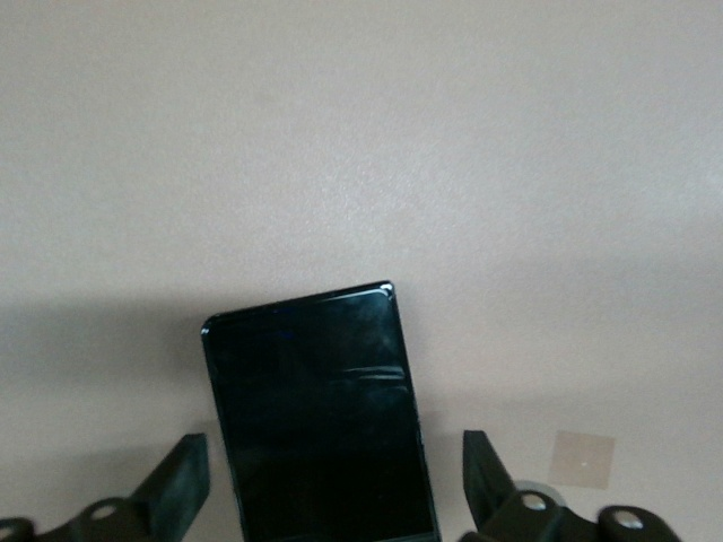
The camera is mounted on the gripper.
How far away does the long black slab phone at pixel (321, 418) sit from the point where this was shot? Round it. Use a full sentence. In this image, the depth of the long black slab phone at pixel (321, 418) is roughly 6 in.
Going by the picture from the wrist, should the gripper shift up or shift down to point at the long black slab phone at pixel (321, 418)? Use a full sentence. To face the long black slab phone at pixel (321, 418) head-on, the arm should shift in its camera frame up.
